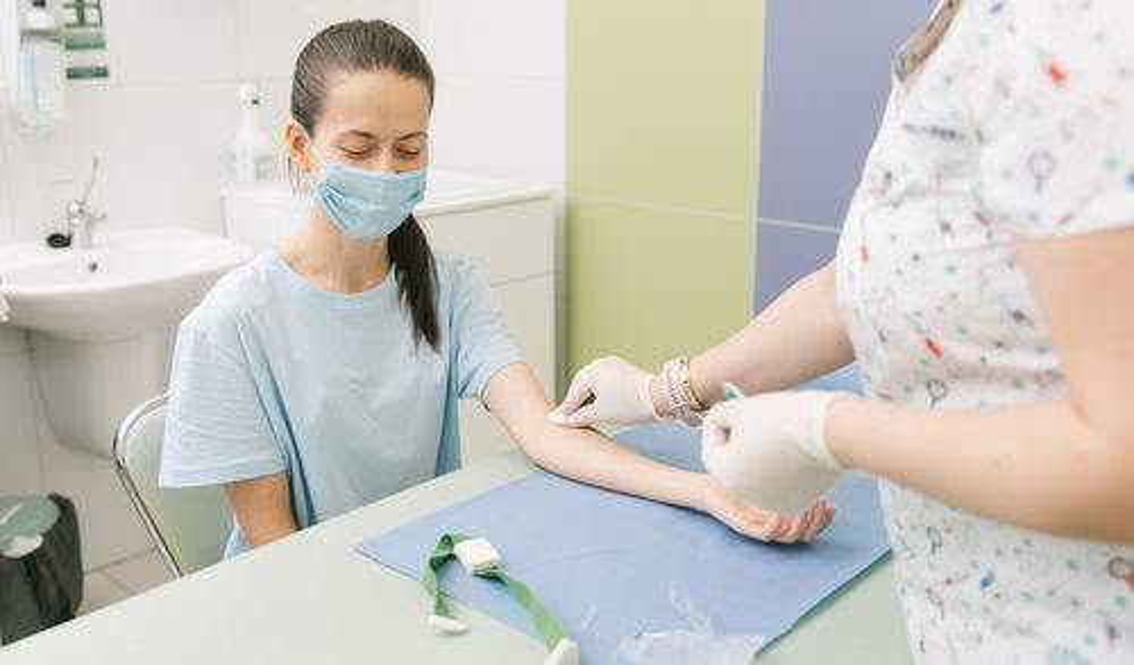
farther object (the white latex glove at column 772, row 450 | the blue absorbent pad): the blue absorbent pad
